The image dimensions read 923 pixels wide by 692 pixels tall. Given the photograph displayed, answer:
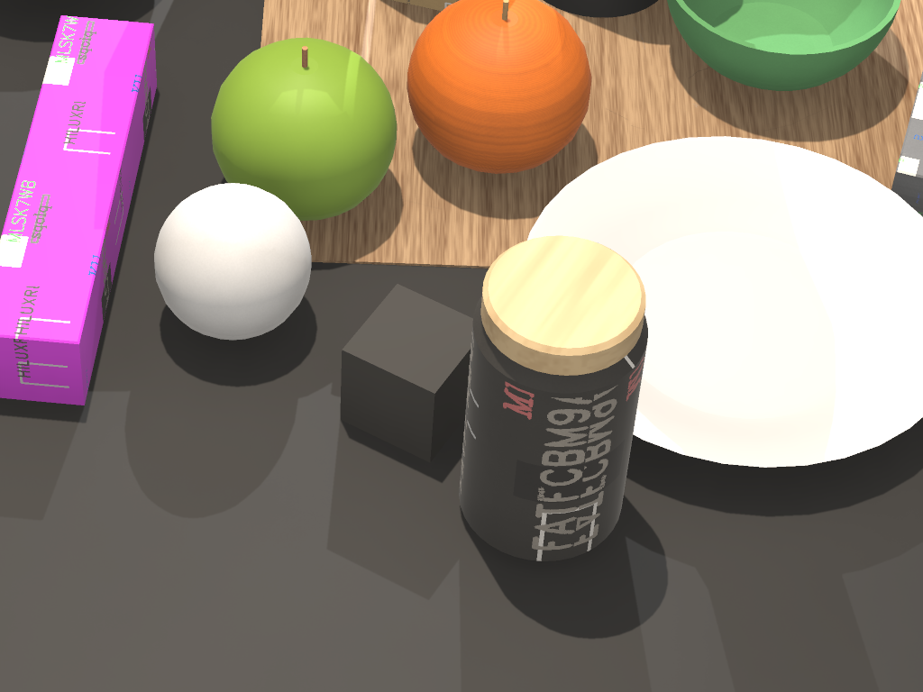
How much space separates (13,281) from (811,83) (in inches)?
15.15

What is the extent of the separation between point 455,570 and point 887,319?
233 mm

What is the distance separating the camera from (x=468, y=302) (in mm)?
1146

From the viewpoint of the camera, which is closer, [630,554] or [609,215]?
[630,554]

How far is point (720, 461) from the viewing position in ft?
3.482

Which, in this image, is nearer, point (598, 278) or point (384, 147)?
point (598, 278)

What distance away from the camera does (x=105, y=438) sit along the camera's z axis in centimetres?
108.4

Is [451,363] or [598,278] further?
[451,363]

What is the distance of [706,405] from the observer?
3.629ft

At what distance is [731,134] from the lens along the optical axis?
1.225 m

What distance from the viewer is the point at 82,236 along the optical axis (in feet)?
3.627

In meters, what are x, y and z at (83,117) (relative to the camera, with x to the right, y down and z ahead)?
(-0.167, -0.101, 1.154)

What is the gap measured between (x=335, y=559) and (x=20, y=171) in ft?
0.750

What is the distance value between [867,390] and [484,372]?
0.207m

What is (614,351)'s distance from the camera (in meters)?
0.965

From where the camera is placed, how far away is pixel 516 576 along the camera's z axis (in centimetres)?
104.8

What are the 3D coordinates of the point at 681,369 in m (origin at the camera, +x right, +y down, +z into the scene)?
(0.094, 0.010, 1.119)
